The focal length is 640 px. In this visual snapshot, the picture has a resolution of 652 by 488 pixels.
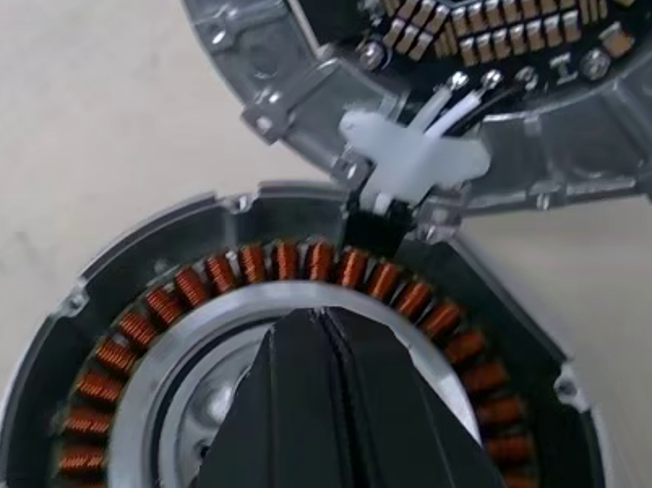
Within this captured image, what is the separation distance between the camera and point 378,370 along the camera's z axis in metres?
0.08

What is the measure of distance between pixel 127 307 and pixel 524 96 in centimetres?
7.4

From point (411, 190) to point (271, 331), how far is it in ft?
0.12

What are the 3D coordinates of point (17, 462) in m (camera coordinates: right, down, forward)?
(-0.048, 0.034, 0.094)

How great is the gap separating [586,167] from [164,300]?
0.07 m

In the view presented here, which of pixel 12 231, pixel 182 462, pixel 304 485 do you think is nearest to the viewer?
pixel 304 485

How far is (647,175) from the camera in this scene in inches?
4.02

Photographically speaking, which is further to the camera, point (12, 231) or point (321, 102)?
point (12, 231)

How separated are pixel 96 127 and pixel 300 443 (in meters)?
0.11

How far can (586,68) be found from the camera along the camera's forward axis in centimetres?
9.8

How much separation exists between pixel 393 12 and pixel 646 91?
0.123 feet

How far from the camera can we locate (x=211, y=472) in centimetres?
6.4

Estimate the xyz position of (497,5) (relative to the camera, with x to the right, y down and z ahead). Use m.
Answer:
(0.024, -0.034, 0.097)

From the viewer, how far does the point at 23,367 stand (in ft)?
0.32

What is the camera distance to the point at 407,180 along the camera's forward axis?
0.11m

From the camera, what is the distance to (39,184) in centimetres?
14.3

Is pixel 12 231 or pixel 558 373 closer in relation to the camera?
pixel 558 373

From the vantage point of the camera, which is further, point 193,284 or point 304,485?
point 193,284

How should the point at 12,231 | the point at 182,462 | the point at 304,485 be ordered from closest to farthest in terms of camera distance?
the point at 304,485, the point at 182,462, the point at 12,231

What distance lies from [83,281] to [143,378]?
20mm

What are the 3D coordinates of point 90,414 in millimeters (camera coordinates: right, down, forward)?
(-40, 29, 104)

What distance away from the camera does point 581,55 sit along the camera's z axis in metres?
0.10

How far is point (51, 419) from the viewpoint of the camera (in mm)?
100
